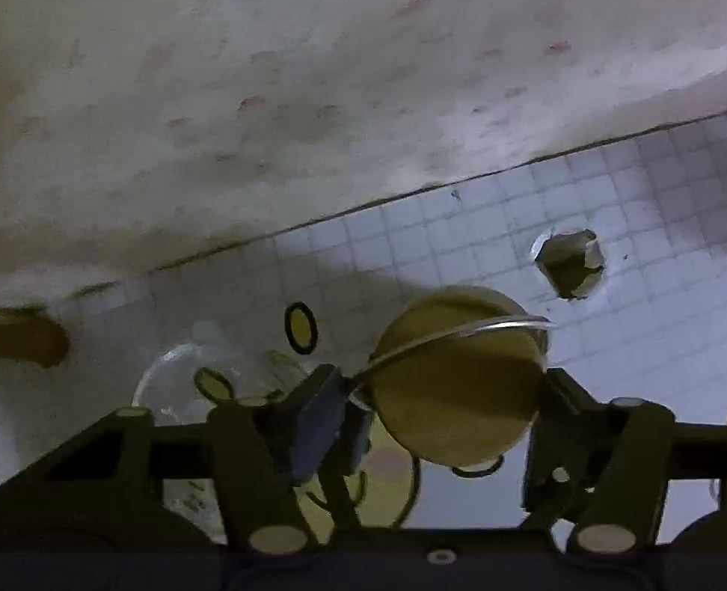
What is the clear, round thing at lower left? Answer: A transparent container or lid
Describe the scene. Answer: A dark two-fingered gripper is around a round, tan object with a shiny metal rim, above a pale surface with a grid pattern and cartoon-like yellow drawings. A clear round item sits at lower left, and the surface has a ragged hole or torn patch at right. A whitish area with faint reddish marks fills the top of the view.
depth of pixel (202, 236) relative to the spot at (457, 378), how much more
Answer in centimetres. Answer: It's 17.8 cm deeper.
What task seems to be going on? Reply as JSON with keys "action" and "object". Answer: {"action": "gripping", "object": "round tan item with a shiny metal rim"}
